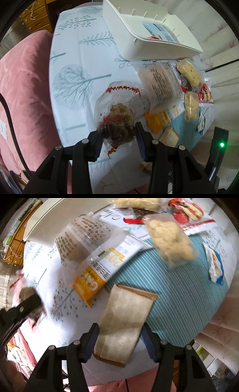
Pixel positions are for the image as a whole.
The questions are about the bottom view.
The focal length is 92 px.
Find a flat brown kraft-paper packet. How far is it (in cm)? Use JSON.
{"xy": [124, 324], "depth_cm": 9.7}
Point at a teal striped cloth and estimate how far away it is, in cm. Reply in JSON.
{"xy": [179, 290], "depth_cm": 9.9}
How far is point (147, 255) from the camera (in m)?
0.10
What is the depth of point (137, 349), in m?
0.11
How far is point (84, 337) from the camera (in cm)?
8.2
